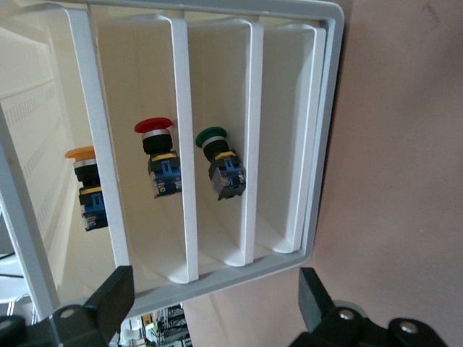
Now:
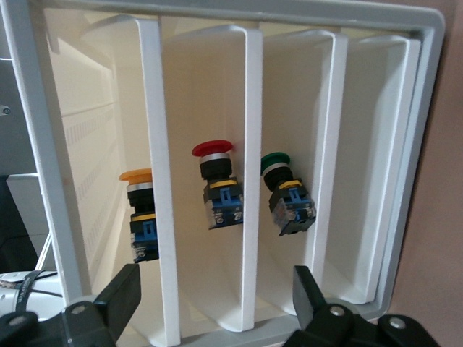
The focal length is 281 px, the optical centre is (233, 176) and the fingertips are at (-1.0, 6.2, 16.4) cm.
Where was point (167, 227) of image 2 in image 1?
[113, 197]
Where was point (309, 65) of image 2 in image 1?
[236, 48]
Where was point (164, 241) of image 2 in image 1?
[111, 210]
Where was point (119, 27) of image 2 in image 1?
[49, 13]
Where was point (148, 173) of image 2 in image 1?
[92, 150]
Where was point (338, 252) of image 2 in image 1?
[273, 212]
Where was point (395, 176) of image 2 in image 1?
[311, 144]
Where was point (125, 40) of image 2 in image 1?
[57, 22]
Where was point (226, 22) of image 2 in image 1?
[153, 11]
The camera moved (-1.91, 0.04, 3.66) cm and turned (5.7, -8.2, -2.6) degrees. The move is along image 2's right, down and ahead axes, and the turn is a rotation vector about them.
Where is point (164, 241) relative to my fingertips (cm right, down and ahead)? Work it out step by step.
Same point in image 1: (111, 210)
Lens distortion: small, but there's too little parallax to triangulate reliably
Depth ≈ 20.4 cm
Right of the camera = (x - centre x) · depth / focal length = (164 - 233) · 20.4 / 281 = -5.0 cm
Down from the camera = (y - centre y) · depth / focal length = (241 - 176) · 20.4 / 281 = 4.7 cm
From the fingertips = (right, down, depth) - fingertips = (-5.0, 4.7, 20.4) - (-1.0, 6.2, 16.4) = (-4.0, -1.5, 4.0) cm
Would the fingertips close on that exact spot? no
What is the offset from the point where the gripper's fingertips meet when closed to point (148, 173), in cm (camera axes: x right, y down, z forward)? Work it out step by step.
Same point in image 1: (92, 150)
Lens distortion: small
Without the rotation = (92, 150) rotated by (-5.7, 8.2, 2.6) degrees = (140, 174)
Disparity in x = 140 - 148 = -8 px, too small to triangulate
Depth ≈ 24.4 cm
Right of the camera = (x - centre x) · depth / focal length = (148 - 233) · 24.4 / 281 = -7.4 cm
Down from the camera = (y - centre y) · depth / focal length = (173 - 176) · 24.4 / 281 = -0.3 cm
From the fingertips = (right, down, depth) - fingertips = (-7.4, -0.3, 24.4) - (-1.0, 6.2, 16.4) = (-6.4, -6.5, 8.0) cm
Would the fingertips close on that exact spot? no
